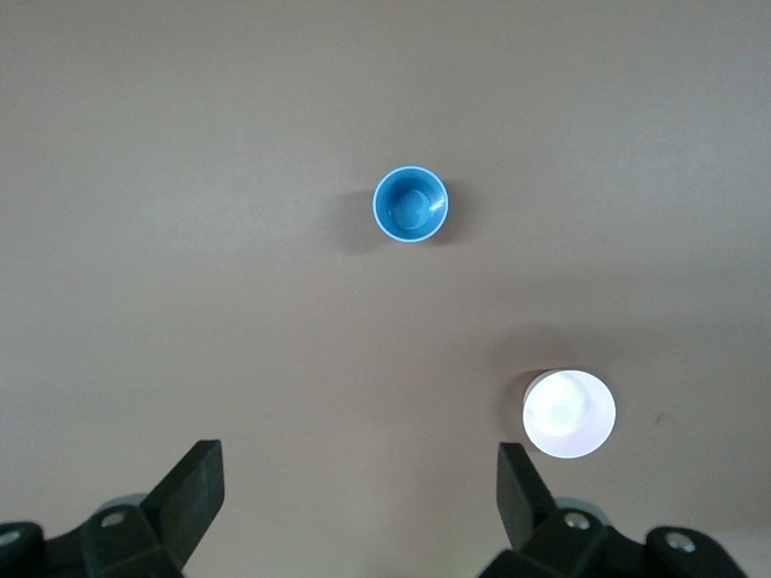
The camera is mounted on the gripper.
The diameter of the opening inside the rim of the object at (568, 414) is 4.5 inches.
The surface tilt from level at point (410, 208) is 11 deg.
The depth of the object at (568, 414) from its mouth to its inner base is 0.7 inches.
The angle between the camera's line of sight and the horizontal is 83 deg.
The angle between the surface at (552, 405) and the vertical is 89 deg.
